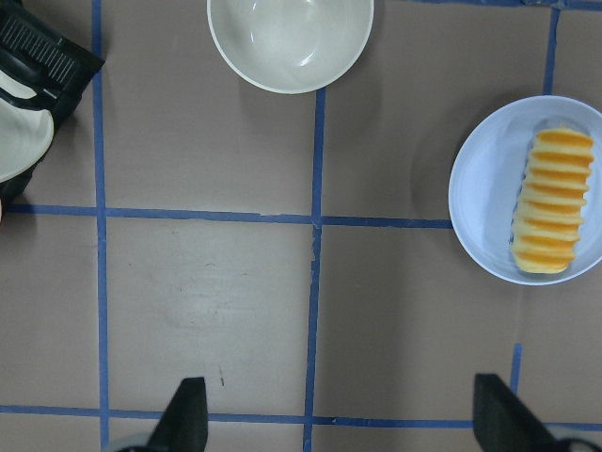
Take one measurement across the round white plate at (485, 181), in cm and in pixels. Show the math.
Real size ≈ 19.6 cm
Opposite edges: (525, 99), (525, 283)
Size in pixels = 283 - 99 = 184 px
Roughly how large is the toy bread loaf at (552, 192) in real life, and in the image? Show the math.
Real size ≈ 15.1 cm
Opposite edges: (538, 272), (565, 128)
Size in pixels = √((565 - 538)² + (272 - 128)²) = 147 px
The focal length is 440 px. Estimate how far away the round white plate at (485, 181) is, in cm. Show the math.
Distance = focal length × real size / size in pixels = 440 × 19.6 / 184 = 46.9 cm
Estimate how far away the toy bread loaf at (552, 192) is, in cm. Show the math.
Distance = focal length × real size / size in pixels = 440 × 15.1 / 147 = 45.2 cm
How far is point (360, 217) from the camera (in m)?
0.49
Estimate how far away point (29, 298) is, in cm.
49.7
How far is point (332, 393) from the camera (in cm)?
51.4
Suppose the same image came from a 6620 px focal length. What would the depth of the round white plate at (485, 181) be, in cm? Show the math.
Distance = focal length × real size / size in pixels = 6620 × 19.6 / 184 = 705.2 cm
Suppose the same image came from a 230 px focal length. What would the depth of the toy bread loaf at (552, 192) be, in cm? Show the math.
Distance = focal length × real size / size in pixels = 230 × 15.1 / 147 = 23.6 cm
